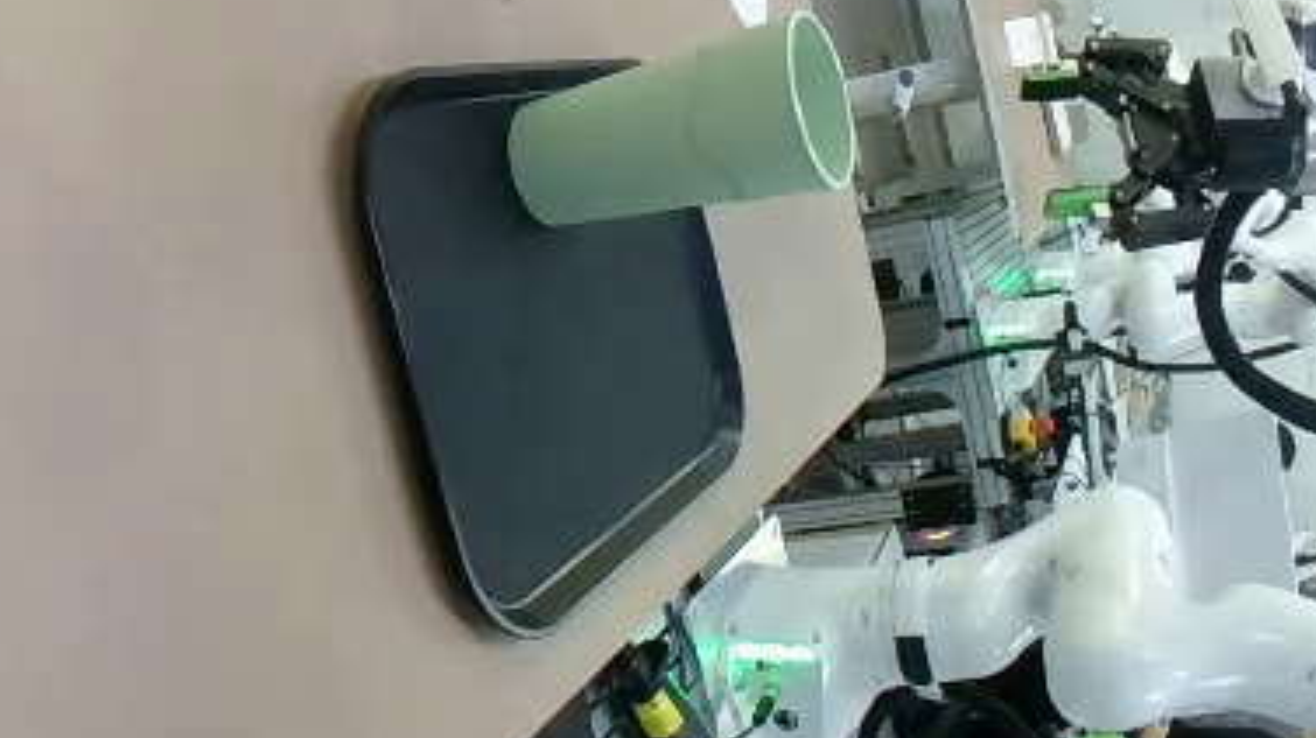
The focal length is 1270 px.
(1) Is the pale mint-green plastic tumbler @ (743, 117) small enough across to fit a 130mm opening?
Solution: yes
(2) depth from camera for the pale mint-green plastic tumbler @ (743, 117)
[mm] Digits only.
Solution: 562
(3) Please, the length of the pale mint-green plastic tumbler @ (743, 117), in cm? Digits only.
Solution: 17
